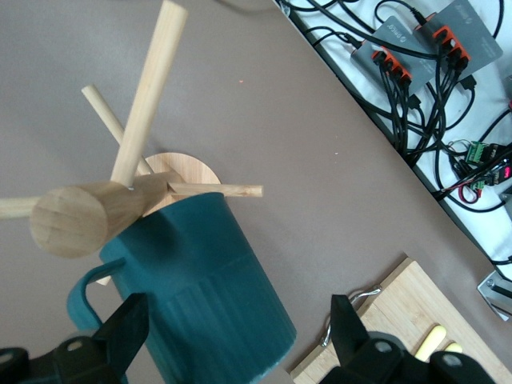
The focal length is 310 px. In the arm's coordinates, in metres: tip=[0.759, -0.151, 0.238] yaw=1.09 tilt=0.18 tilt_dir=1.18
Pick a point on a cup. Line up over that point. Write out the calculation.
Cup: at (199, 272)
Spot straight below the gripper: (239, 312)
Gap right in the picture ≈ -0.019 m
Gap up in the picture ≈ 0.026 m
Picture right, in the arm's axes = (cos(yaw), sin(yaw)) = (cos(1.09), sin(1.09)) = (0.462, 0.887)
Picture up, in the arm's axes = (-sin(yaw), cos(yaw)) = (-0.887, 0.462)
Move = gap right × picture right + gap up × picture up = -0.019 × (0.462, 0.887) + 0.026 × (-0.887, 0.462) = (-0.032, -0.005) m
New position = tip + move = (0.759, -0.151) + (-0.032, -0.005) = (0.727, -0.156) m
Distance to move = √((-0.032)² + (-0.005)²) = 0.032 m
Lined up before moving (within 0.02 m)? 0.032 ≥ 0.02, so no
